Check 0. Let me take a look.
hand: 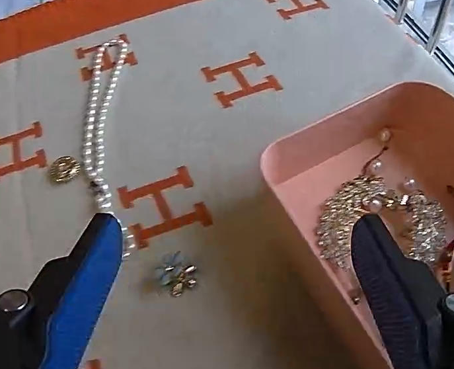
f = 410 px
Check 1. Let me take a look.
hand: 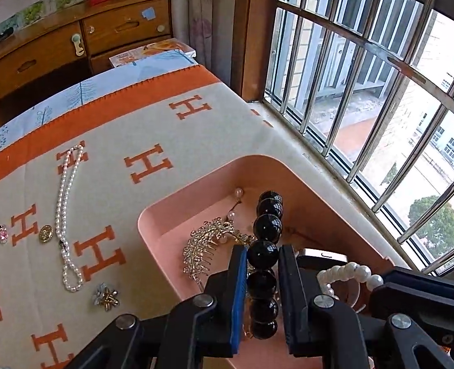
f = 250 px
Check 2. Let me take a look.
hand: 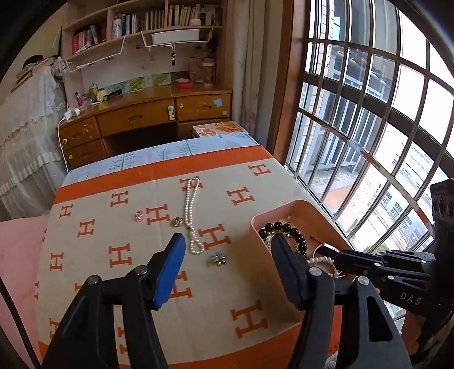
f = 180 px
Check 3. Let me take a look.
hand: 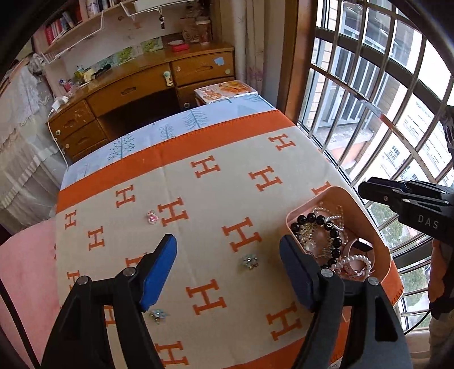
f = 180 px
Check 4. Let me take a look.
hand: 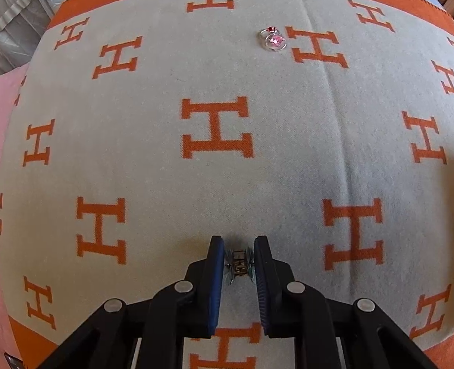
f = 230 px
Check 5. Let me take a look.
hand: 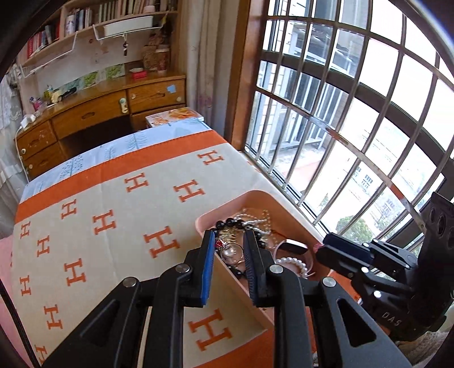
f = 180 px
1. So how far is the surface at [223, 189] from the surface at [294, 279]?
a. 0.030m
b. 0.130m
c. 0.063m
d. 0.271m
d
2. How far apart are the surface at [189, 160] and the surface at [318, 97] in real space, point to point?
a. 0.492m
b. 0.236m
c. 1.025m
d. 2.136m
a
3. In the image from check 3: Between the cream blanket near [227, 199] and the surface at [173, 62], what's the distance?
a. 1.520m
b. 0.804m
b
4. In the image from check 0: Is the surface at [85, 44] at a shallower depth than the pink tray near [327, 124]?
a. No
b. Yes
a
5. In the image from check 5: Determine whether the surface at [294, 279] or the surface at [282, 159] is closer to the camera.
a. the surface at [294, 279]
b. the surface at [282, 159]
a
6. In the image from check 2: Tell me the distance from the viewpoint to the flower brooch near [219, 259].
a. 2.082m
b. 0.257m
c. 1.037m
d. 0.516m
b
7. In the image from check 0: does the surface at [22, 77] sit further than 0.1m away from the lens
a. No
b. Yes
b
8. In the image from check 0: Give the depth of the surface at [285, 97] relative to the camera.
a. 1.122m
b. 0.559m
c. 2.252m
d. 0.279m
d
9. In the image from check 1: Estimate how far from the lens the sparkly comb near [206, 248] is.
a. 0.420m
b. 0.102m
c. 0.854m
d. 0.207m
d
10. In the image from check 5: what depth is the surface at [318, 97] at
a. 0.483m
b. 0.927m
a
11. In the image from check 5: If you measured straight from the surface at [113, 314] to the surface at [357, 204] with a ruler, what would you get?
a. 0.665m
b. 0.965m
a
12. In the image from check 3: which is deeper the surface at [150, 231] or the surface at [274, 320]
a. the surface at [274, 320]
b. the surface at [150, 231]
b
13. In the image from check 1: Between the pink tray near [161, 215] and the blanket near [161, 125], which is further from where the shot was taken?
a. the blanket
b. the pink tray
a
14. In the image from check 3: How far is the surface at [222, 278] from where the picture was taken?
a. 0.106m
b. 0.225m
b
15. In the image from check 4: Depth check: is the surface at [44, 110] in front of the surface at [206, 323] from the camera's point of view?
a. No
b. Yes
a
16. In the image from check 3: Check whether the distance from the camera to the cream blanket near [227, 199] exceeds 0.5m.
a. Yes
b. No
b
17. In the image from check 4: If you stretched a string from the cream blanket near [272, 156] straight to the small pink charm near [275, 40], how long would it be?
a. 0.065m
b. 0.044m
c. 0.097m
c
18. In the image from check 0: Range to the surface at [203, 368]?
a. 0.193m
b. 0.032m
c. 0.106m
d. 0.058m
a
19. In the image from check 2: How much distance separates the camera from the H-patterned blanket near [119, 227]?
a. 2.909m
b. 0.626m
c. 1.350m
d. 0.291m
d
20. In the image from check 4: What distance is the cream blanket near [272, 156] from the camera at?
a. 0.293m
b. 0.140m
b
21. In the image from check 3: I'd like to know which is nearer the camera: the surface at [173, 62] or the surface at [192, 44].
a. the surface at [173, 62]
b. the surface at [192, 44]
a
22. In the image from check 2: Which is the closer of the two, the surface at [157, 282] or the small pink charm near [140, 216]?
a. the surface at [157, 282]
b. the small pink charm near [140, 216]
a
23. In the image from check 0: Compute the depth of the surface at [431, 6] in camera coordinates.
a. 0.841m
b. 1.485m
a
